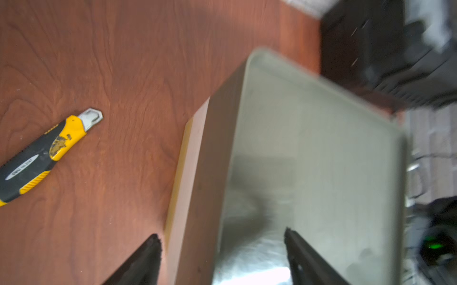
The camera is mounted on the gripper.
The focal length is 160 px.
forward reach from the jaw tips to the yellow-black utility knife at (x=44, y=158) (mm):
114
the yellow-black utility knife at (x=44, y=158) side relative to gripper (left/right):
left
